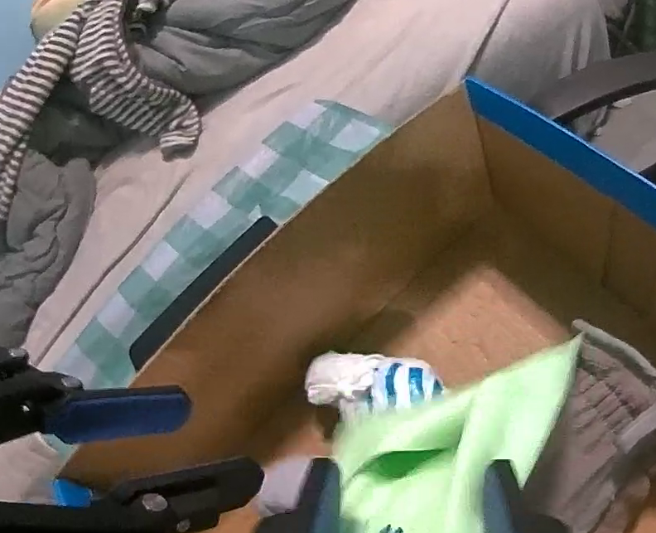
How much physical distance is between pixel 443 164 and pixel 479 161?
0.099 feet

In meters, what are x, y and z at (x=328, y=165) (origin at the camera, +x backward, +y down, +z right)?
(-0.414, -0.083, -0.001)

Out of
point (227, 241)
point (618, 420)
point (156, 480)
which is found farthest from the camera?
point (227, 241)

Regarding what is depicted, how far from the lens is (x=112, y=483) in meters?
0.258

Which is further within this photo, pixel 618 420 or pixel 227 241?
pixel 227 241

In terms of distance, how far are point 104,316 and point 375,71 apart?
2.105 feet

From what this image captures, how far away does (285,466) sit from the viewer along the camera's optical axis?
0.849ft

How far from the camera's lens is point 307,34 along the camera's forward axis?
985mm

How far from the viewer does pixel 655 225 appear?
0.190m

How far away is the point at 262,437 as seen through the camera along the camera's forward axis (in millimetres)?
315

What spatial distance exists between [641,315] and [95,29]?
1059mm

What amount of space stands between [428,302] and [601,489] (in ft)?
0.528

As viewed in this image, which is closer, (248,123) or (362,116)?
(362,116)

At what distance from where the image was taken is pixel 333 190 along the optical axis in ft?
0.811

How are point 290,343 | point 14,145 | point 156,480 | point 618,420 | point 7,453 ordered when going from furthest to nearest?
point 14,145
point 7,453
point 290,343
point 618,420
point 156,480

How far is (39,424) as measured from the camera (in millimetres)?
145

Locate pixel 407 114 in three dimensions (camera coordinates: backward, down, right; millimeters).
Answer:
(-846, -263, 129)

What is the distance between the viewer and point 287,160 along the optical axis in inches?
17.20

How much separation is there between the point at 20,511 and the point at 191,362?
161mm

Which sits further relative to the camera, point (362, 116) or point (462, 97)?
point (362, 116)

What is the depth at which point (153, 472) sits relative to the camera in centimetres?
27.6

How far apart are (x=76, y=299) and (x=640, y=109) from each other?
1430 millimetres

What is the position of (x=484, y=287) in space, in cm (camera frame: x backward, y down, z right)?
(-30.6, 1.2, 9.7)
